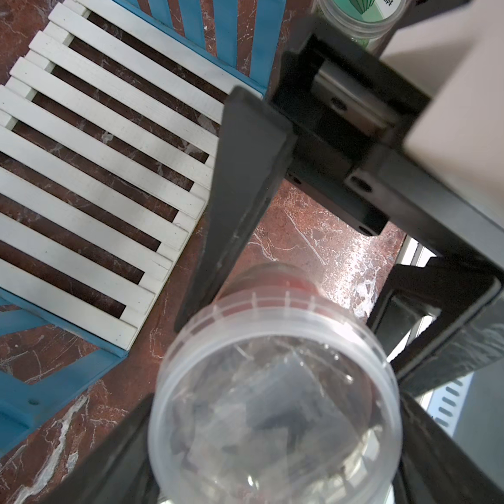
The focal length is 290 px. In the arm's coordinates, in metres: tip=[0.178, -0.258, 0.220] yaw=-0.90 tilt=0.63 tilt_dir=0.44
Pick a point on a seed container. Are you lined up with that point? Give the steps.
Seed container: at (276, 415)
Spot straight below the gripper: (276, 407)
Offset right in the image ≈ -0.002 m
Offset up in the image ≈ 0.001 m
Image right, in the arm's axes = (cos(yaw), sin(yaw)) = (cos(-0.90), sin(-0.90)) = (0.622, -0.783)
Image up, in the arm's axes = (-sin(yaw), cos(yaw)) = (0.783, 0.622)
Move = offset right * image right + offset up * image up = -0.002 * (0.622, -0.783) + 0.001 * (0.783, 0.622) = (0.000, 0.002) m
Target = tip + move = (0.178, -0.258) + (0.000, 0.002) = (0.178, -0.256) m
Length of the move = sqrt(0.000^2 + 0.002^2) = 0.002 m
Lined up (within 0.02 m)? 0.002 < 0.02, so yes
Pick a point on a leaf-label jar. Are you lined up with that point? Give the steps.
Leaf-label jar: at (359, 3)
Spot straight below the gripper: (276, 407)
Offset right in the image ≈ 0.097 m
Offset up in the image ≈ 0.270 m
Image right, in the arm's axes = (cos(yaw), sin(yaw)) = (cos(-0.90), sin(-0.90)) = (0.622, -0.783)
Image up, in the arm's axes = (-sin(yaw), cos(yaw)) = (0.783, 0.622)
Move = offset right * image right + offset up * image up = 0.097 * (0.622, -0.783) + 0.270 * (0.783, 0.622) = (0.272, 0.092) m
Target = tip + move = (0.178, -0.258) + (0.272, 0.092) = (0.450, -0.166) m
Length of the move = sqrt(0.272^2 + 0.092^2) = 0.287 m
Lined up (within 0.02 m)? 0.287 >= 0.02, so no
